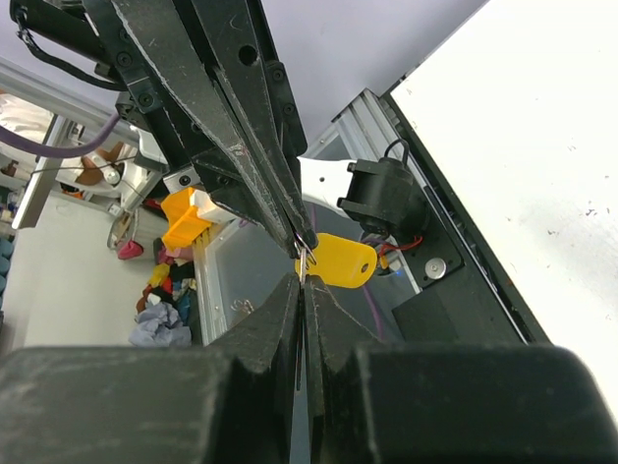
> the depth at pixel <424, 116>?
around 61.4 centimetres
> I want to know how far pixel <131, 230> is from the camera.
around 255.0 centimetres
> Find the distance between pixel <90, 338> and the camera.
around 218.0 centimetres
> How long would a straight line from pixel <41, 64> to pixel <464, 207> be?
around 62.5 centimetres
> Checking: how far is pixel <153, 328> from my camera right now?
around 226.6 centimetres
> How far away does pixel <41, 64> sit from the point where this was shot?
around 54.1 centimetres
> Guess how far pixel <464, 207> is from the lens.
around 52.5 centimetres
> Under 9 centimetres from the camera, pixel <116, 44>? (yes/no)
no
